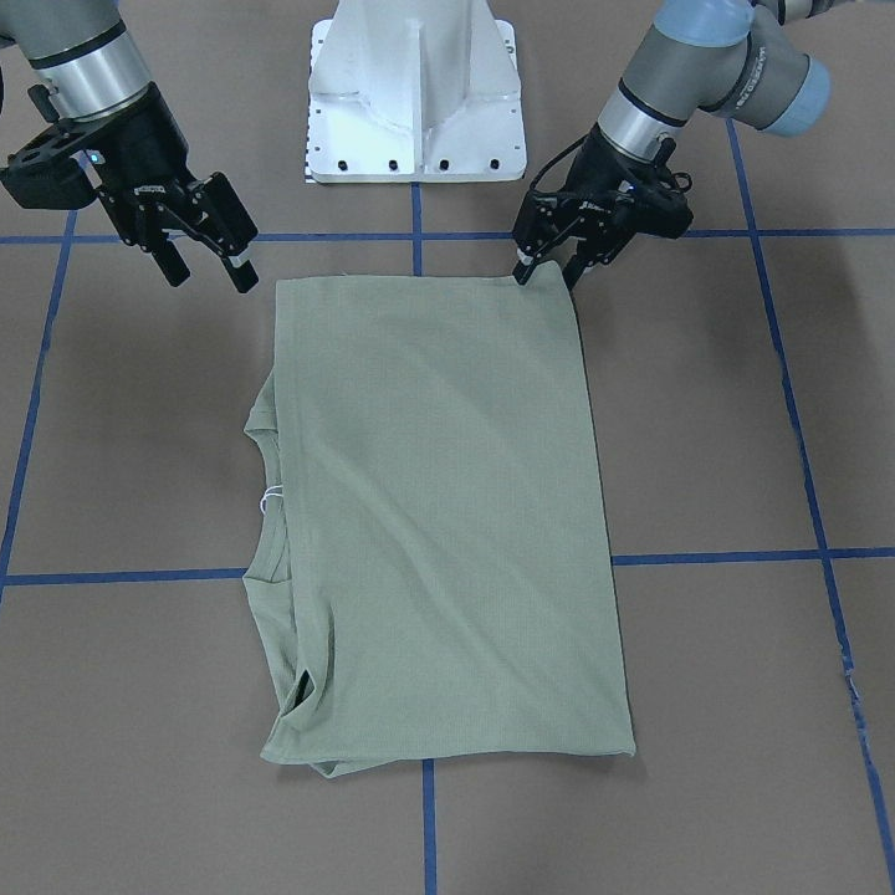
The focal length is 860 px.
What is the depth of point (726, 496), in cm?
88.0
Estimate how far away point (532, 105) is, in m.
1.08
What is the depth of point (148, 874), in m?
0.71
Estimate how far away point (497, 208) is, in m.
1.02
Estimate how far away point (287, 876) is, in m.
0.72
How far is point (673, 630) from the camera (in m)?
0.82
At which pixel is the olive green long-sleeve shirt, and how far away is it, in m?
(430, 564), 0.808 m
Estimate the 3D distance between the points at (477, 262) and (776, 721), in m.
0.57
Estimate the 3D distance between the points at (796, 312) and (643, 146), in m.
0.30
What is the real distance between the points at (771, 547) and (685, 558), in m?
0.09
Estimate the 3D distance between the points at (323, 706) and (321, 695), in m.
0.01
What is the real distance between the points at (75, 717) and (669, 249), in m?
0.79
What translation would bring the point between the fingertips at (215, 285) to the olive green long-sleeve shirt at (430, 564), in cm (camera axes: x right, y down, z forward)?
19.3, 25.8, 3.0
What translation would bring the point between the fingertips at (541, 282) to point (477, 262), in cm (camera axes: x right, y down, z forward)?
-7.1, -2.9, 3.2
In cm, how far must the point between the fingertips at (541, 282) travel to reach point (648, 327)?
13.0
